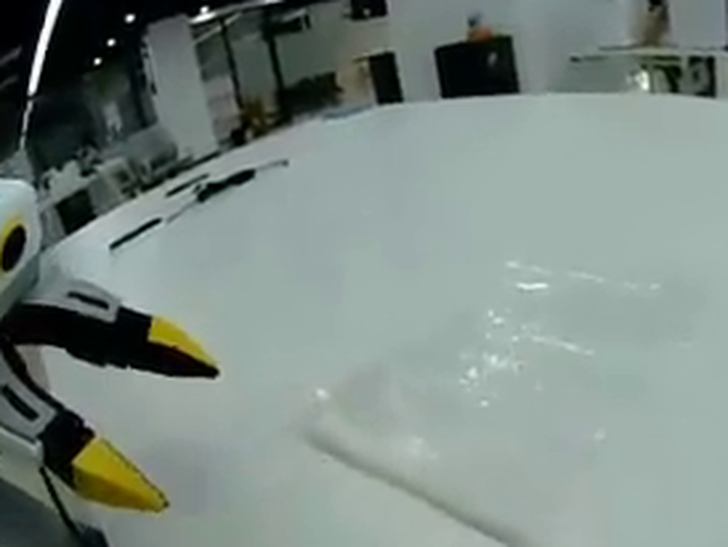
Distance from camera to point (306, 96): does it exceed 28 feet? True or false? -> false
In this picture, how far from the camera is point (189, 349) (feet)? Number only. -> 1.0
Where along the depth axis is point (107, 282), counting from the camera (feet)? Number only. -> 2.7
What's the depth to point (174, 115) (feet)? Number only. -> 17.3
